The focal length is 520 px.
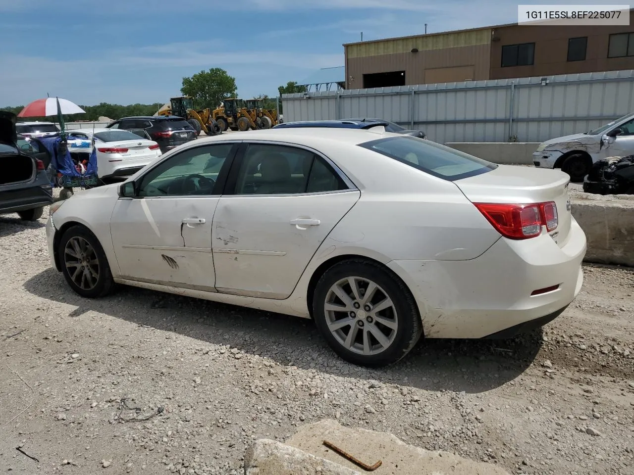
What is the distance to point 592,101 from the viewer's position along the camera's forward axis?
1658cm

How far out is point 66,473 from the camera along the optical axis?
8.85 ft

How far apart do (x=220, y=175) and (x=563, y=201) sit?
249 centimetres

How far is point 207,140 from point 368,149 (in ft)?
4.76

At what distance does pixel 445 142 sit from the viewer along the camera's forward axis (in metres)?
18.8

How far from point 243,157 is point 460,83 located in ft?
52.9

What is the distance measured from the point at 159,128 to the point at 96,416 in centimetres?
1777

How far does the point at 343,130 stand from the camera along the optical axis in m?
4.23

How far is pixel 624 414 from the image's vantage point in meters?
2.92

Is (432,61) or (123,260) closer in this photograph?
(123,260)

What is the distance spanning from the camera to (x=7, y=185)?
7922 millimetres

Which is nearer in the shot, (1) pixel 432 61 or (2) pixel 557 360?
(2) pixel 557 360

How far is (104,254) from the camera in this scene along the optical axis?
4.79m

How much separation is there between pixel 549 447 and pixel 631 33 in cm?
3425

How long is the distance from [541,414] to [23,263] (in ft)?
20.2

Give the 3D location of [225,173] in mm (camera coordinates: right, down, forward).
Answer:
(-714, -497, 4059)

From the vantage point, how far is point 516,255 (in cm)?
296

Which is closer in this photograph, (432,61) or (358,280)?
(358,280)

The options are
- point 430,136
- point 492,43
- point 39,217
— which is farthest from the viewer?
point 492,43

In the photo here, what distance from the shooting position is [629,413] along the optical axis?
293cm

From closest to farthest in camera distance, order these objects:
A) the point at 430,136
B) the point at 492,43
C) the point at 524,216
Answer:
the point at 524,216, the point at 430,136, the point at 492,43

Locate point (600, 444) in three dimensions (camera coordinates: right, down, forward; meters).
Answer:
(1.46, 1.07, 2.68)

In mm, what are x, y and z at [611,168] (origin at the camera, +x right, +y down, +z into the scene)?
(4089, -960, 7219)
